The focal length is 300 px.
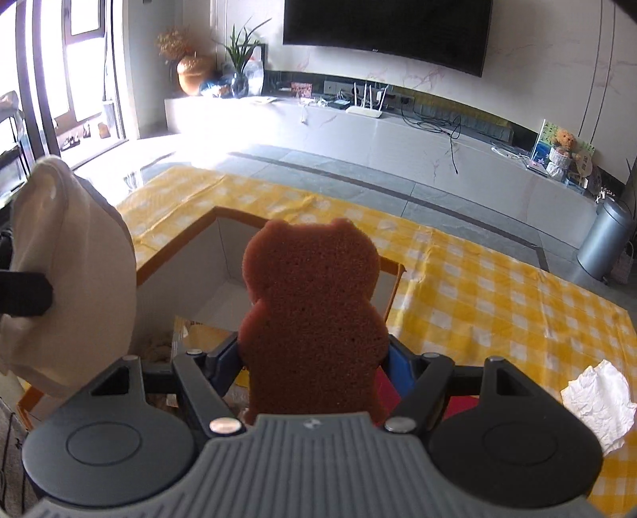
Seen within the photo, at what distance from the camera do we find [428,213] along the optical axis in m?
1.330

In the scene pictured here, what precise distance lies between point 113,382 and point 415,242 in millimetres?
469

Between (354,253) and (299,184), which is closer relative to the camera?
(354,253)

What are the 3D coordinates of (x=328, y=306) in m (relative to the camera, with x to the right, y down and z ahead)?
(0.006, 0.016, 0.124)

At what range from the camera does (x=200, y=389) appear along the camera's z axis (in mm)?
71

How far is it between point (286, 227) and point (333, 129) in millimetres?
1633

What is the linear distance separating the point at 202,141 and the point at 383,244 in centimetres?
193.1

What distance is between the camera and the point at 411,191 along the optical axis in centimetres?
148.3

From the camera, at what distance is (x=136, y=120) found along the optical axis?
6.228 ft

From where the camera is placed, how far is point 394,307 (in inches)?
14.36

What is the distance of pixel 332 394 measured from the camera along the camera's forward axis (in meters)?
0.109

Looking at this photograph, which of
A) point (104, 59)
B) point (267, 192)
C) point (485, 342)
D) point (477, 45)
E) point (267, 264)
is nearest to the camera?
point (267, 264)

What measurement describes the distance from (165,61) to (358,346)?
8.476 feet

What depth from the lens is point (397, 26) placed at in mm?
1156

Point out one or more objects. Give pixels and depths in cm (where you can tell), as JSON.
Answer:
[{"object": "long white console", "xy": [417, 135], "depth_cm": 139.5}, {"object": "router", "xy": [364, 110], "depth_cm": 153.2}, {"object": "box", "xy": [207, 247], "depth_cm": 32.4}, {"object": "bath mitt", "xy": [75, 279]}, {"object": "steel bin", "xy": [602, 243]}, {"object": "marble wall", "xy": [549, 71]}]

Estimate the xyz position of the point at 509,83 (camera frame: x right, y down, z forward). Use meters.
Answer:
(1.078, -1.021, 1.148)

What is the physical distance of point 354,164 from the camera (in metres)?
1.667

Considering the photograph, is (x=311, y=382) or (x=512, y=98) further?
(x=512, y=98)
